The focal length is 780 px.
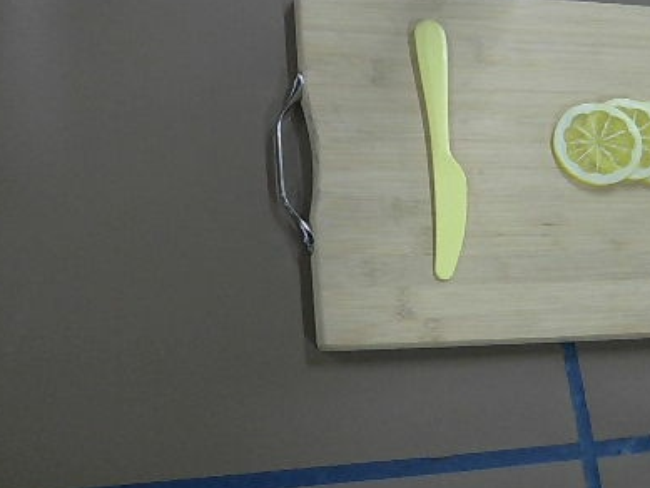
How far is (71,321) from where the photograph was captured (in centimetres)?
44.3

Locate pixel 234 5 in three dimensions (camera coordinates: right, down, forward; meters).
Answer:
(-0.060, -0.160, 0.515)

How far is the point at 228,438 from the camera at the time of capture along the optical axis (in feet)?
1.47

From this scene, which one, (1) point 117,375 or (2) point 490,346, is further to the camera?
(2) point 490,346

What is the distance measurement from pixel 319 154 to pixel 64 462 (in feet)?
0.76

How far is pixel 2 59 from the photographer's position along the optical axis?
18.55 inches

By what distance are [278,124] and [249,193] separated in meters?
0.05

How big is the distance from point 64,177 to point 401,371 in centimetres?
23.4

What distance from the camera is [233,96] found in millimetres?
499

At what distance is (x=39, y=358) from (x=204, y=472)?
11.1 centimetres

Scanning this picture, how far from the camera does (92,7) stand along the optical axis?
0.49 metres

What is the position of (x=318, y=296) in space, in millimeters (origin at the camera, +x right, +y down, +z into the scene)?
(-4, 31, 468)

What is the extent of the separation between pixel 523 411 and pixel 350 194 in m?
0.17

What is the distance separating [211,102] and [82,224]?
112mm

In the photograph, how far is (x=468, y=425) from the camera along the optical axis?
0.48m

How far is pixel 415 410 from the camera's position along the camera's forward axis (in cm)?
47.4

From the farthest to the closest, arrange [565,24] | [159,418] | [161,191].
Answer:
[565,24] > [161,191] > [159,418]

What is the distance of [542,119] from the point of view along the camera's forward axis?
1.732 feet

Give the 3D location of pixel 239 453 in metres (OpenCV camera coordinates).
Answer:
(-0.048, 0.119, 0.446)

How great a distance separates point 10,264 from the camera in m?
0.44

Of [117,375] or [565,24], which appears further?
[565,24]

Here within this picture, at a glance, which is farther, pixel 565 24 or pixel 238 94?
pixel 565 24

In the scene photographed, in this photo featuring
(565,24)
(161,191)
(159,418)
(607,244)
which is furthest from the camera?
(565,24)
